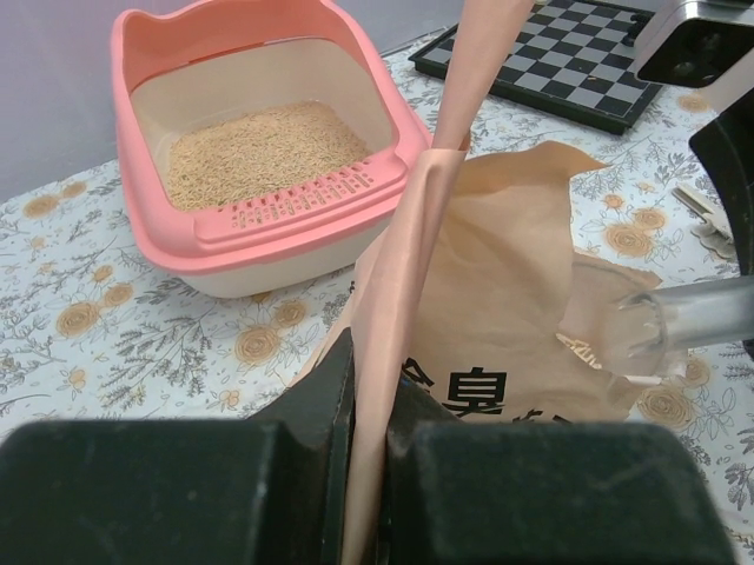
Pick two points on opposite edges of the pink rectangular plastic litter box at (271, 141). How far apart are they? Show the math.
Physical span: about 27.1 cm
Edges: (120, 162), (419, 121)
Apparent span = sqrt((419 - 120)^2 + (162 - 121)^2) = 302 px
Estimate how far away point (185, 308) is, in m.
0.433
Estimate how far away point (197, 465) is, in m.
0.032
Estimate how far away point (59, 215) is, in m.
0.531
